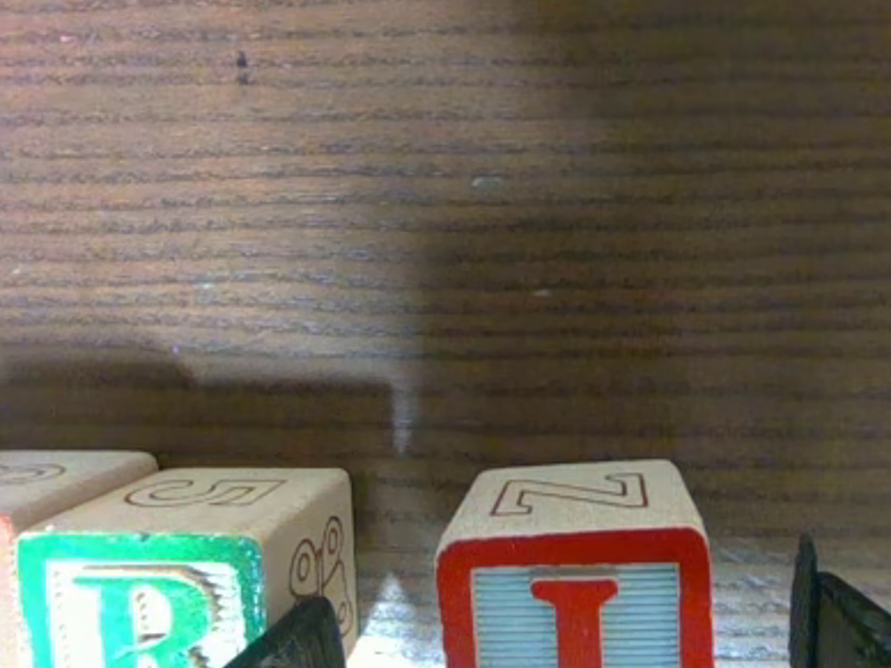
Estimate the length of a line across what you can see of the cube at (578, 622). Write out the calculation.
Real size ≈ 2.9 cm
Edges: (444, 628), (710, 617)
Size in pixels = √((710 - 444)² + (628 - 617)²) = 266 px
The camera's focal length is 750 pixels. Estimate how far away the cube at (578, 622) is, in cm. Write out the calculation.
Distance = focal length · real size / size in pixels = 750 · 2.9 / 266 = 8.2 cm
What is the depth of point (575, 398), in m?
0.11
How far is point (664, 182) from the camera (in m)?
0.10
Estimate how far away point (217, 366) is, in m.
0.11
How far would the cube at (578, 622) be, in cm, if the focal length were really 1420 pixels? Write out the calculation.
Distance = focal length · real size / size in pixels = 1420 · 2.9 / 266 = 15.5 cm
